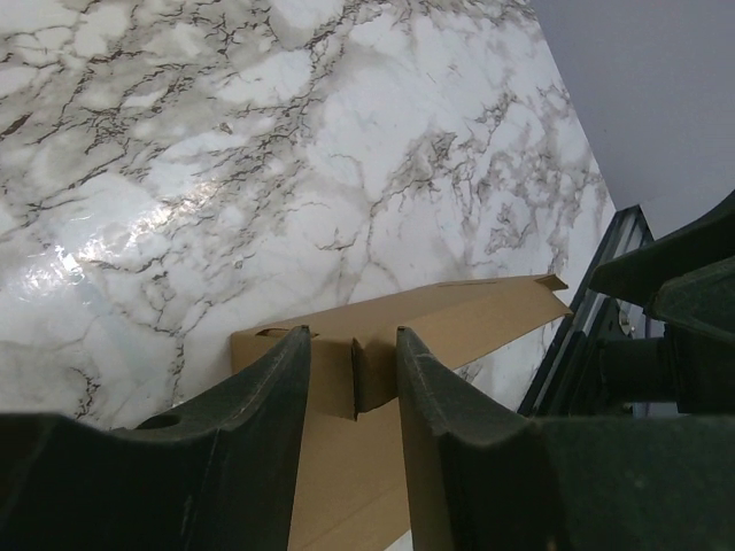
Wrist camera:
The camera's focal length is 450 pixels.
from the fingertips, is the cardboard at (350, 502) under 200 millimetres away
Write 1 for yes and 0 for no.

1

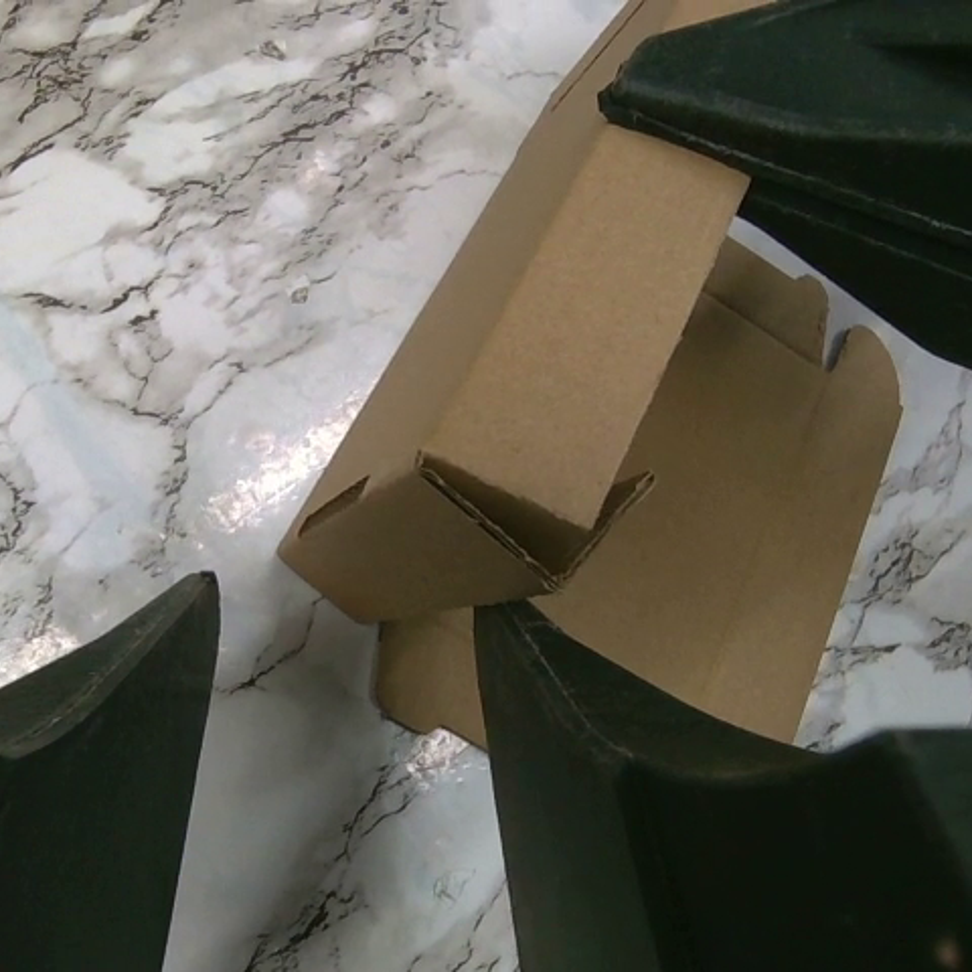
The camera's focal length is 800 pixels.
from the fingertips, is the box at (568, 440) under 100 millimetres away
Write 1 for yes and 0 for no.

1

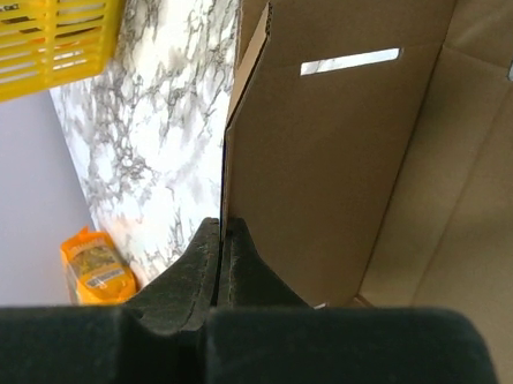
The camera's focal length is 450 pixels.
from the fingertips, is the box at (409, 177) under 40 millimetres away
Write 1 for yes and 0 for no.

0

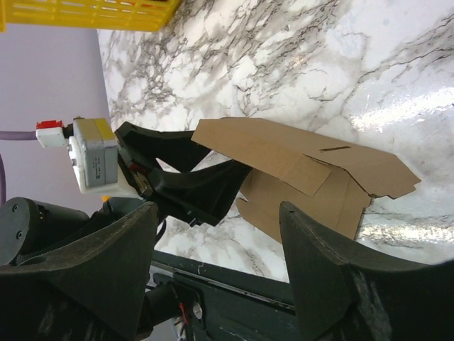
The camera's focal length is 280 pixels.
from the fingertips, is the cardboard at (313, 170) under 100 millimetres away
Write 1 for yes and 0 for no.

1

